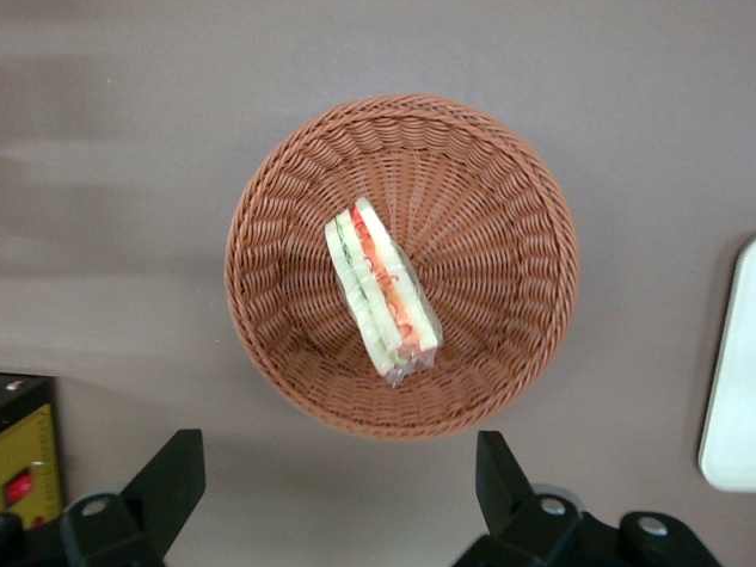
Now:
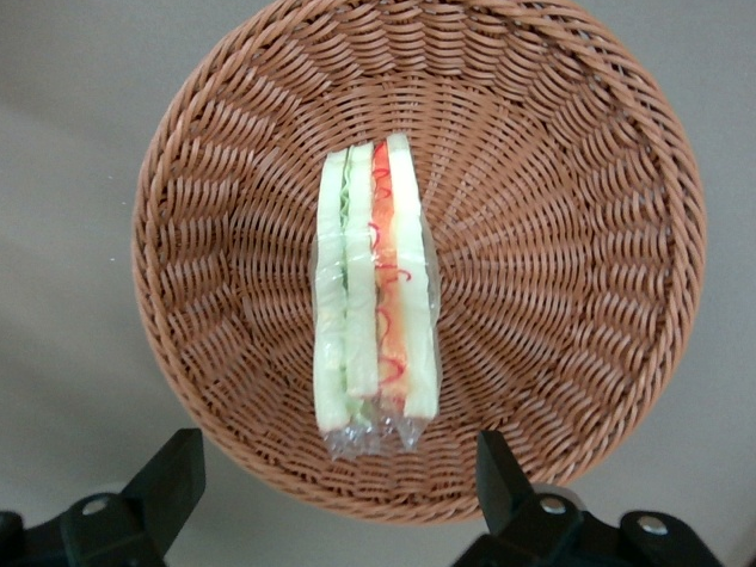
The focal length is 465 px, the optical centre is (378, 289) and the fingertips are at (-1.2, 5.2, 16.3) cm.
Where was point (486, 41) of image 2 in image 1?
[438, 132]
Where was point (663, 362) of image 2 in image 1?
[560, 319]
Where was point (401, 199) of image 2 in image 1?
[376, 237]
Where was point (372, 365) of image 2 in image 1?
[394, 331]
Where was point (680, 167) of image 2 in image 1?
[555, 203]
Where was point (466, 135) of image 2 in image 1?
[432, 183]
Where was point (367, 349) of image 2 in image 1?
[388, 324]
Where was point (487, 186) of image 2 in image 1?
[448, 214]
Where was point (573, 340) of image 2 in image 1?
[510, 312]
